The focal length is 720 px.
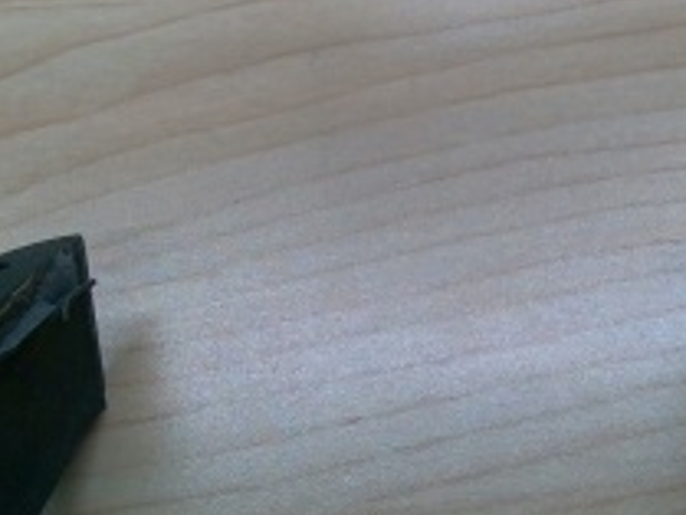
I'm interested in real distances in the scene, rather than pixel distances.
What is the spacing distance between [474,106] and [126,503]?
0.078 m

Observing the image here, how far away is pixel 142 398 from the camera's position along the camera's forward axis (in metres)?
0.099

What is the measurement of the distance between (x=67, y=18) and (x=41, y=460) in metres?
0.083

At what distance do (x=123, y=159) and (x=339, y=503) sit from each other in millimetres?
63

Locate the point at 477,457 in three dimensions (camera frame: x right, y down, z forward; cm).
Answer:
(1.8, 2.6, 9.4)

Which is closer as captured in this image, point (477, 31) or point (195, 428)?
point (195, 428)

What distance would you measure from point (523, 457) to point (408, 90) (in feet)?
0.198

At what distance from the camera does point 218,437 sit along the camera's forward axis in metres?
0.096

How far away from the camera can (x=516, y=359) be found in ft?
0.323

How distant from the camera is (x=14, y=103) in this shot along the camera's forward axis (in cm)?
12.0

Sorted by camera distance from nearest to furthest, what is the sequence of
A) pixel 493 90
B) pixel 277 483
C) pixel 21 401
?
pixel 21 401, pixel 277 483, pixel 493 90

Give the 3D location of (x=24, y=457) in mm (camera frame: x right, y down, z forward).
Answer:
(-32, 20, 73)

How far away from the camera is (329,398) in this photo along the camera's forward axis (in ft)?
0.320

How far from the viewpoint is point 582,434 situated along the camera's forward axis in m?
0.094

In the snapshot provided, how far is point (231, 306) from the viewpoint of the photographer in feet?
0.340

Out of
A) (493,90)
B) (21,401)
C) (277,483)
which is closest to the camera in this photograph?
(21,401)

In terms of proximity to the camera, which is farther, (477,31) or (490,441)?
(477,31)

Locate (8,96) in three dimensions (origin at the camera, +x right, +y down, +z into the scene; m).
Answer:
(-0.055, -0.027, 0.120)

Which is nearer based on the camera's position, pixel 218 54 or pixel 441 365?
pixel 441 365

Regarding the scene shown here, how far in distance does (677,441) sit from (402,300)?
1.64 inches

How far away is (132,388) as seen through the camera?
100 millimetres

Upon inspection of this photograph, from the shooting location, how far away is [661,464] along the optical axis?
3.62 inches

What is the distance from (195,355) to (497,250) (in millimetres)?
46
